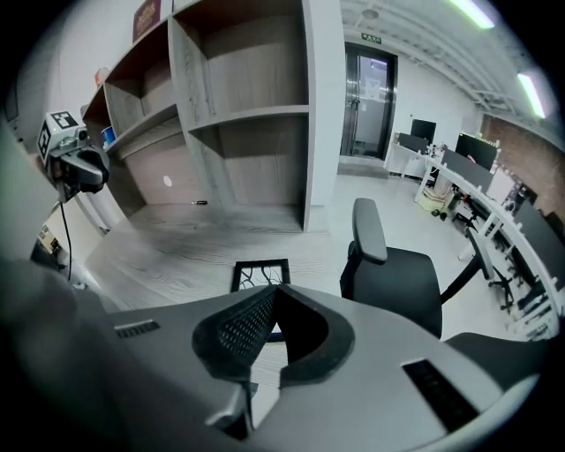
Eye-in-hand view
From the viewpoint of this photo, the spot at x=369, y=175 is 269.0cm away.
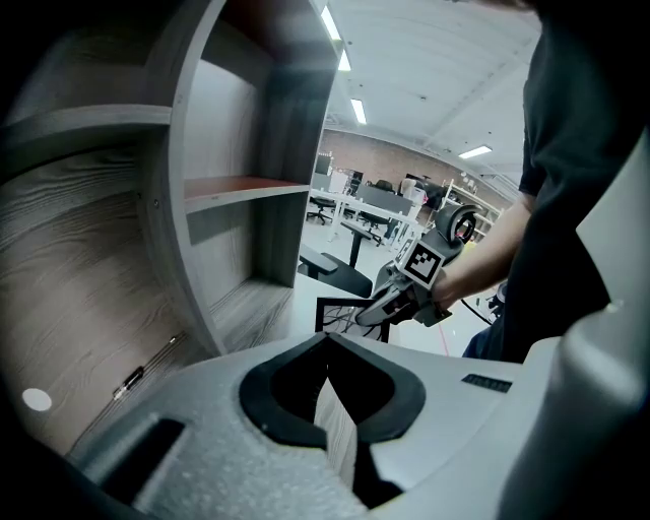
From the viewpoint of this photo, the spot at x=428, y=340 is 125.4cm away.
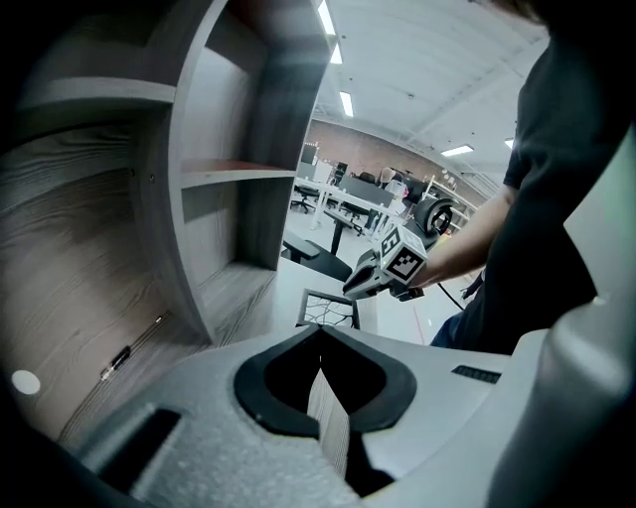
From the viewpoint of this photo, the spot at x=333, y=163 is 231.1cm away.
